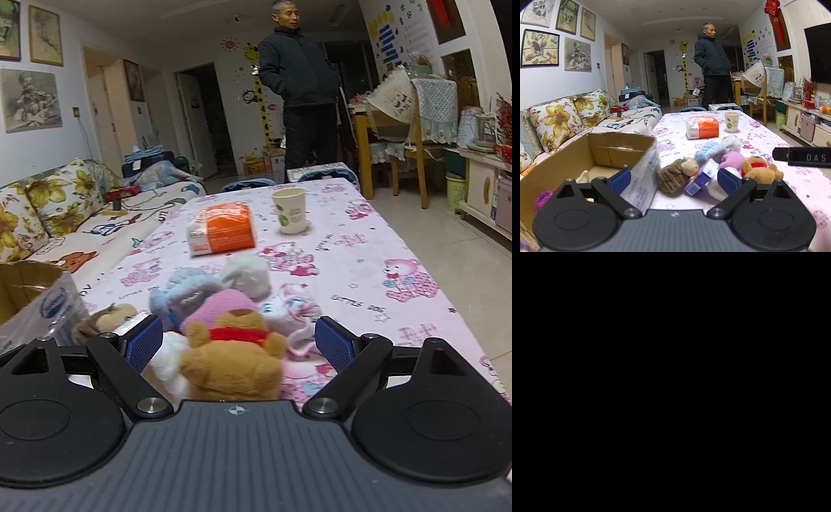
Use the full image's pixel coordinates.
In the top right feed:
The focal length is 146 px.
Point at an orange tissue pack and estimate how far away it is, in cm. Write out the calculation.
Pixel: (702, 127)
Edges: (686, 128), (718, 125)
Apparent size = √((718 − 686)² + (128 − 125)²) = 32 px
True size ≈ 12.0 cm
Distance from the camera = focal length × true size / apparent size = 146 × 12.0 / 32 = 54.8 cm
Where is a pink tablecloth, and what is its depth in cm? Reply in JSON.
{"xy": [763, 134], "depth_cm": 50.0}
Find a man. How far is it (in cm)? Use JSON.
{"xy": [712, 69], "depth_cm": 161.9}
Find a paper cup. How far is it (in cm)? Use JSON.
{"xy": [731, 121], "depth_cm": 54.1}
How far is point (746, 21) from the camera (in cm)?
202.9
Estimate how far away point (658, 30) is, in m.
2.85
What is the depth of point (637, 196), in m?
0.19
